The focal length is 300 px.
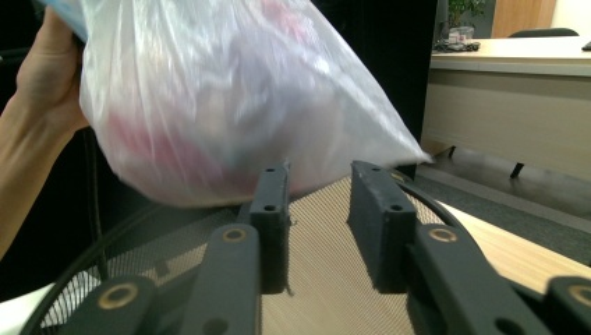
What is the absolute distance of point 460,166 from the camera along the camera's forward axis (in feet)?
6.49

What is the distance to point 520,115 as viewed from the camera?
1381mm

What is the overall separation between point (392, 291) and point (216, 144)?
0.307 feet

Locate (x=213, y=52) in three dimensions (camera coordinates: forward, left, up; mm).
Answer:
(132, 35, 50)

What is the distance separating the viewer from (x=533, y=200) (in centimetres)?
156.9

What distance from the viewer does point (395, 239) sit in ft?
0.24

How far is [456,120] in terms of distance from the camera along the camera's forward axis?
5.434ft

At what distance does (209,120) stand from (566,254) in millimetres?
1631

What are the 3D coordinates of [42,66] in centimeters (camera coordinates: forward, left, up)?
(23.6, 19.8, 7.9)

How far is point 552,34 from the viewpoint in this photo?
1736 millimetres

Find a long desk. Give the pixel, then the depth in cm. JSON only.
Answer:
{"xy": [508, 69], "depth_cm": 135.3}

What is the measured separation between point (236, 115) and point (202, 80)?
0.067 ft

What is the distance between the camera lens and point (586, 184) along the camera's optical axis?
1.61 m

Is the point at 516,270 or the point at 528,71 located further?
the point at 528,71

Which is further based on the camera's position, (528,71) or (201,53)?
(528,71)

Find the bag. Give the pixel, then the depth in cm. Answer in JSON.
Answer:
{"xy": [222, 105], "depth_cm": 13.0}

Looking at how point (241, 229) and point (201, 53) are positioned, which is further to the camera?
point (201, 53)

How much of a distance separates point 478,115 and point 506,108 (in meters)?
0.14

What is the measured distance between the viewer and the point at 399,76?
1427 mm
